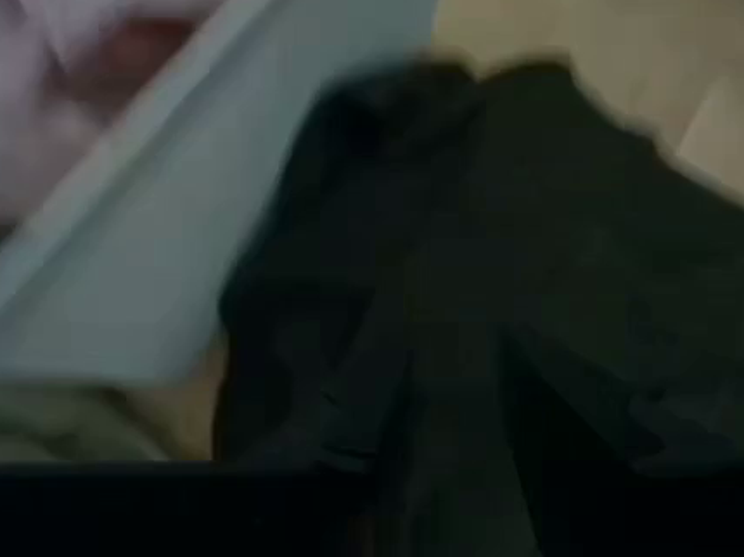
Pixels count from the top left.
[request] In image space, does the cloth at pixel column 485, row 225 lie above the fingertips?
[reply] yes
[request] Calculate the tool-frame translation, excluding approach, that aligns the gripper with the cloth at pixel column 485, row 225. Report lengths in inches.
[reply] 1.1 in right / 1.0 in down
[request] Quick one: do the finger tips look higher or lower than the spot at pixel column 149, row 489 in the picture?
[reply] higher
